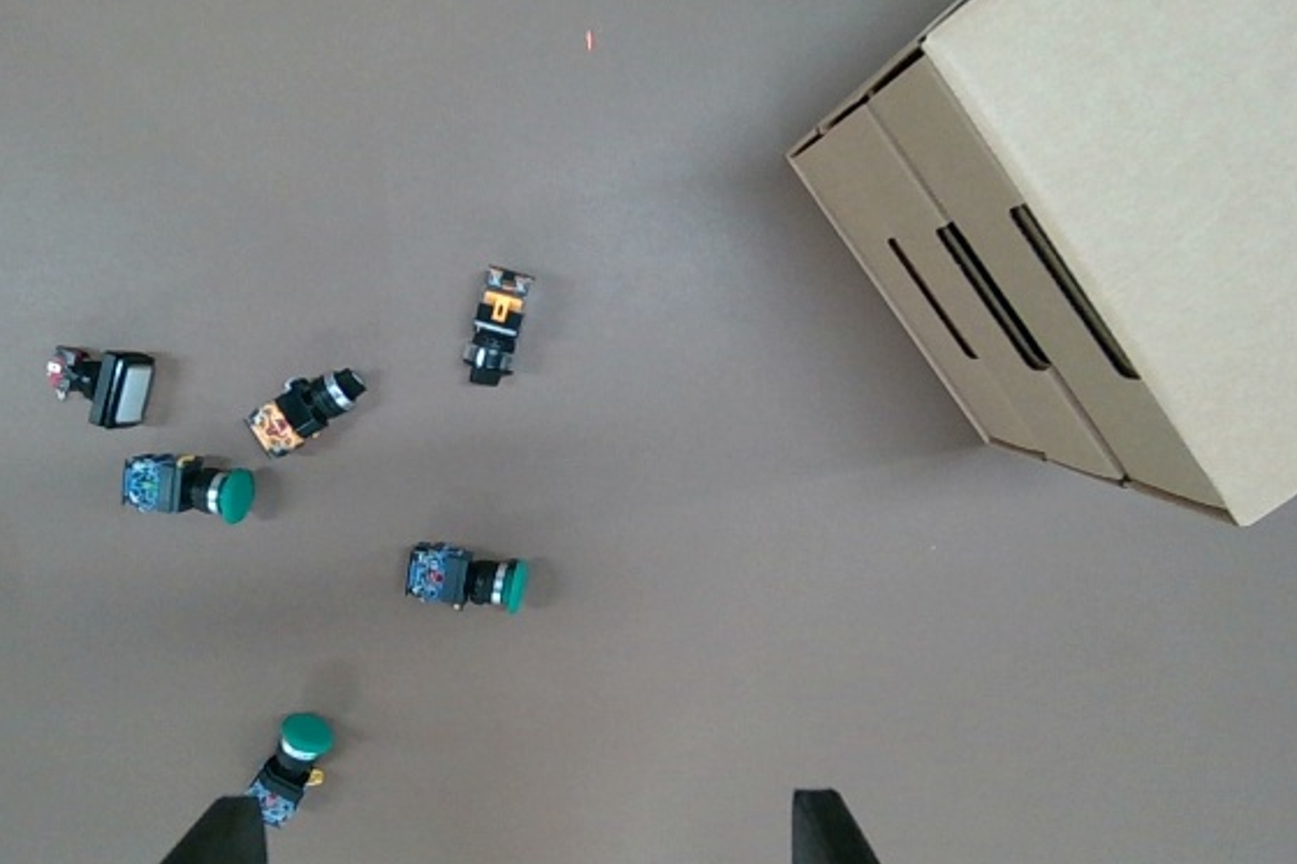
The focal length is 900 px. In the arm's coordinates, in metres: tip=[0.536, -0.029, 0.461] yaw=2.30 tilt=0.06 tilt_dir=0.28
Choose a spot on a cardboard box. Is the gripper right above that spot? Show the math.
Cardboard box: at (1075, 186)
Going straight down, the gripper lands at: (584, 453)
Gap right in the picture ≈ 0.200 m
Gap up in the picture ≈ 0.138 m
Picture right, in the arm's axes = (cos(yaw), sin(yaw)) = (cos(2.30), sin(2.30)) = (-0.666, 0.746)
Picture up, in the arm's axes = (-sin(yaw), cos(yaw)) = (-0.746, -0.666)
Move = gap right × picture right + gap up × picture up = 0.200 × (-0.666, 0.746) + 0.138 × (-0.746, -0.666) = (-0.236, 0.057) m
New position = tip + move = (0.536, -0.029) + (-0.236, 0.057) = (0.300, 0.028) m
Distance to move = √((-0.236)² + 0.057²) = 0.243 m
Lined up (within 0.02 m)? 0.243 ≥ 0.02, so no
